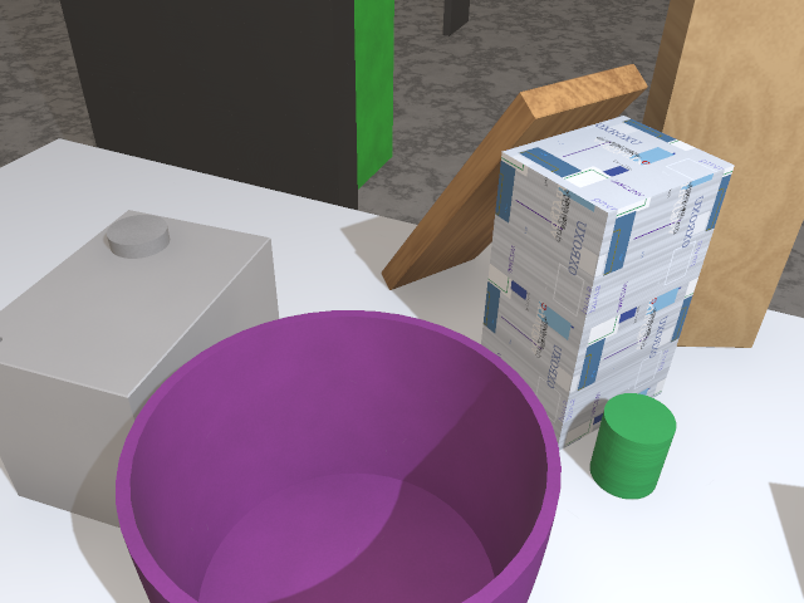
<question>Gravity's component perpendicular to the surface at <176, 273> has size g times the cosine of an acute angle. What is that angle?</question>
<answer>0 deg.</answer>
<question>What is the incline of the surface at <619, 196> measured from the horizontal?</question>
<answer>0 deg.</answer>
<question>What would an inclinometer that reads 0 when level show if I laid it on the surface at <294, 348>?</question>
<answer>88 deg.</answer>
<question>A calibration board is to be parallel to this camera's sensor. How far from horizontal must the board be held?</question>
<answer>53 deg.</answer>
